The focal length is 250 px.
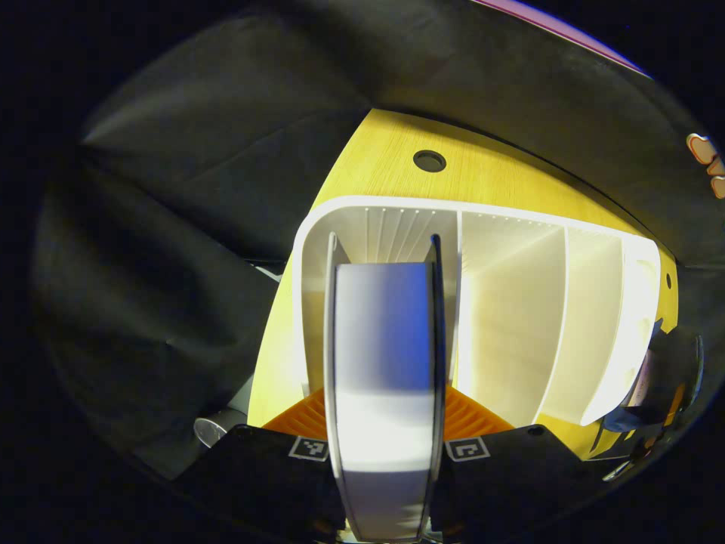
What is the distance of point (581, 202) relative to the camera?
0.34 metres

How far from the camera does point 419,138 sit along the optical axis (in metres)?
0.41

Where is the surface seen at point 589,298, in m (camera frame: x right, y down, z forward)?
(0.254, 0.034, 0.181)

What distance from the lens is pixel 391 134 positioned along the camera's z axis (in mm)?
414

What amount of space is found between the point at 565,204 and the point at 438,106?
0.34 m

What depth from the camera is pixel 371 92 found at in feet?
1.17

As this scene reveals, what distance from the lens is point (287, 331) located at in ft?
0.94

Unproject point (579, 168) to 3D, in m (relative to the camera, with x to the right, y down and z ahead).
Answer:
(0.413, -0.237, 0.283)

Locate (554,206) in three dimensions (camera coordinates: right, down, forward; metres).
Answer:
(0.384, -0.156, 0.359)

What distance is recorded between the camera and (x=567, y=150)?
25.9 centimetres

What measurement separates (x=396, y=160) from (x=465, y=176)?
0.14 metres

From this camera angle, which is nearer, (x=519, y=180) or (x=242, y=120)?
(x=242, y=120)

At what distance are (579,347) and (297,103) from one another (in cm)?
60.7

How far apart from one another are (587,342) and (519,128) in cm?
40.2

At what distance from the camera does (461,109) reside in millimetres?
315

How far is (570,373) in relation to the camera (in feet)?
0.61

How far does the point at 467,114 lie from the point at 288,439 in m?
0.52

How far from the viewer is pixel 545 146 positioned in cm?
28.9

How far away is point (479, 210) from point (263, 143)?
43.0 centimetres
